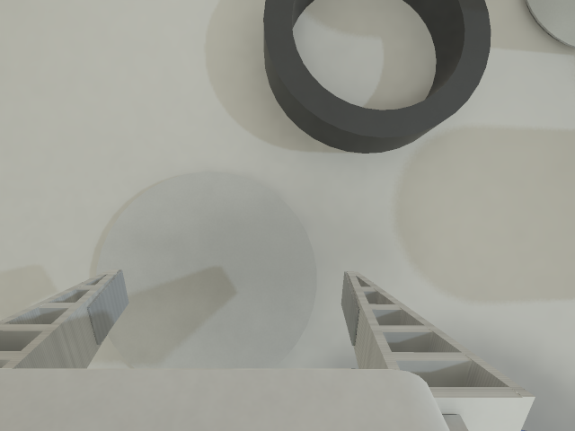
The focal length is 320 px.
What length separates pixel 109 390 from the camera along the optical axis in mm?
42

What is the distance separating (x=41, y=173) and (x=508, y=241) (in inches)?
8.82

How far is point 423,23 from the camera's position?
0.546 ft

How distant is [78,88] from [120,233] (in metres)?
0.073

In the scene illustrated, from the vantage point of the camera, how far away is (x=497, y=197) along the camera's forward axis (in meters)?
0.161

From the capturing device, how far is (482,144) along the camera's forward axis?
0.163 m

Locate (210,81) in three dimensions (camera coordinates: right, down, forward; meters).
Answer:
(-0.037, -0.065, 0.157)

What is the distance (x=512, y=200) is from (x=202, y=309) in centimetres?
15.9

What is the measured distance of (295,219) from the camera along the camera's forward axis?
149 mm

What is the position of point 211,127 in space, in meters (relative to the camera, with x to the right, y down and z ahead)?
(-0.036, -0.042, 0.155)

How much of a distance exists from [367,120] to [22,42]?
6.49 inches

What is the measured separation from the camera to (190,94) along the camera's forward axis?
0.155m

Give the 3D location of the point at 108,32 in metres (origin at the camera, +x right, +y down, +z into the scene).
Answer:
(-0.086, -0.088, 0.155)

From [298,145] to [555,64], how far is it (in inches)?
5.64

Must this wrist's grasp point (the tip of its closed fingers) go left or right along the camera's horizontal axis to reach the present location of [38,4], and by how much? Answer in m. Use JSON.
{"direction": "left", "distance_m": 0.101}

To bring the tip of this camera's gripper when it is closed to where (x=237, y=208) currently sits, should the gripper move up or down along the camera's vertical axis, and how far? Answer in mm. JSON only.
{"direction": "up", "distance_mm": 27}

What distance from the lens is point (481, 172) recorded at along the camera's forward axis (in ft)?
0.530

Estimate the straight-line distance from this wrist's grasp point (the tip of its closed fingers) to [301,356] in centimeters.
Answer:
6.2

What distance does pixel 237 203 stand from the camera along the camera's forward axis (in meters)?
0.148

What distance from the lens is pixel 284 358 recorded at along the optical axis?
0.148 m

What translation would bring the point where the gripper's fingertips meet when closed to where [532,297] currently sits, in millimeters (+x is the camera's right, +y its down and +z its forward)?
(137, 16, 49)

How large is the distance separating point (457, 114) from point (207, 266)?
14.4cm
